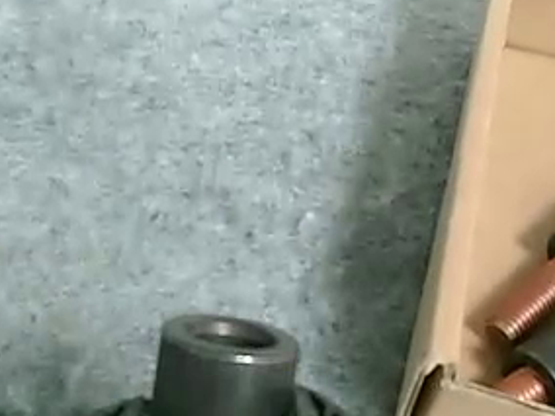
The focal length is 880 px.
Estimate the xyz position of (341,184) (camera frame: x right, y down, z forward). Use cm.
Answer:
(1.7, -0.6, 24.0)

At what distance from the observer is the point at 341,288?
21.8 cm

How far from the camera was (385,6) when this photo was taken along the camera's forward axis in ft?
0.963

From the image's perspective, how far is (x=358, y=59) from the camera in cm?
27.5

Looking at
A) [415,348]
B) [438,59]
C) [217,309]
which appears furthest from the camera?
[438,59]

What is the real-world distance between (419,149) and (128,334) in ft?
0.331

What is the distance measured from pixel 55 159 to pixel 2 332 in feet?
0.181

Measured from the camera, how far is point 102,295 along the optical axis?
20.9 centimetres

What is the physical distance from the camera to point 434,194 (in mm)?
242

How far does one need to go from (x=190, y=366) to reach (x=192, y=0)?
0.190m

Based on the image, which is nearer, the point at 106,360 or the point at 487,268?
the point at 106,360

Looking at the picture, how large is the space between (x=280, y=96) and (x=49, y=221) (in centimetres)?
7.9

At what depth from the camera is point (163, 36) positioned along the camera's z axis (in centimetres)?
27.3

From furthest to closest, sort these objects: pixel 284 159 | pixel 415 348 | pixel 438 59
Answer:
pixel 438 59 → pixel 284 159 → pixel 415 348

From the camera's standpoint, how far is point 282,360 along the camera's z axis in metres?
0.121

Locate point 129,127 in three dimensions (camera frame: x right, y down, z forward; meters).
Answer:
(-0.041, -0.022, 0.246)

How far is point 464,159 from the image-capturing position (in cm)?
19.3

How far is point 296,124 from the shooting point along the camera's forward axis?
0.254 metres

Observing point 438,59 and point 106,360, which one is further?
point 438,59

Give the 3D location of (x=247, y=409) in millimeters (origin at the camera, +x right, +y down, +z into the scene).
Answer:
(-4, 27, 118)

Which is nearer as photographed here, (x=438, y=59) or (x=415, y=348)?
(x=415, y=348)

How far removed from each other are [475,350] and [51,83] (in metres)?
0.140

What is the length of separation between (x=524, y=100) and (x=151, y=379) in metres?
0.144
